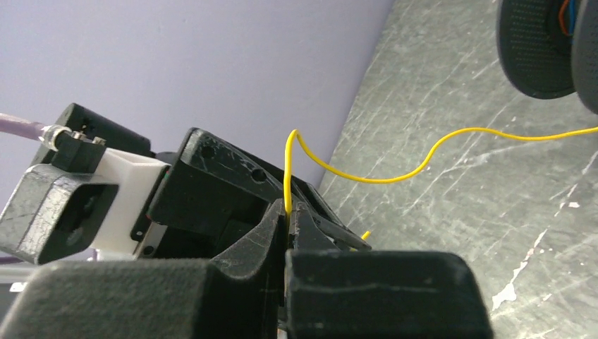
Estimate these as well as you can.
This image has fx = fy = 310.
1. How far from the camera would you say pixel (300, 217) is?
It's 4.4 inches away.
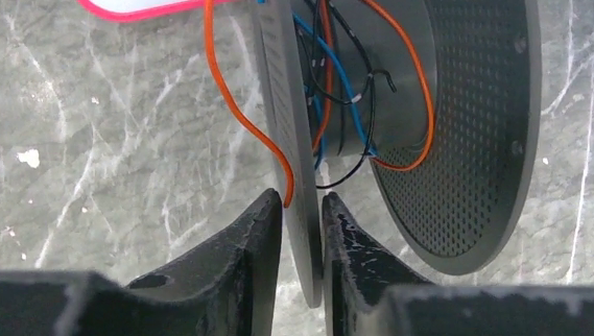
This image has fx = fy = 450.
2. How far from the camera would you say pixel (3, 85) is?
It's 11.3 inches away.
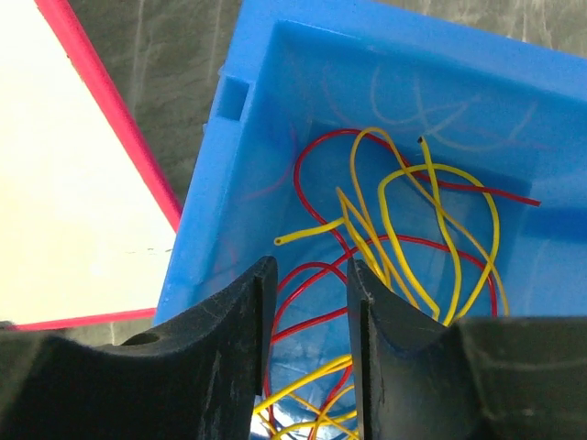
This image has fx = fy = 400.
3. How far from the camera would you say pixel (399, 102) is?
It's 5.6 inches away.
